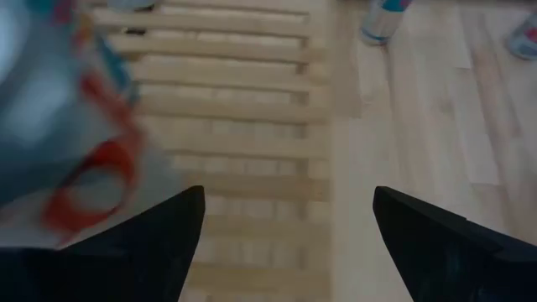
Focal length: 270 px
1. The can at (68, 126): nearer than 7 inches to the end effector's fingertips? Return a boolean.
True
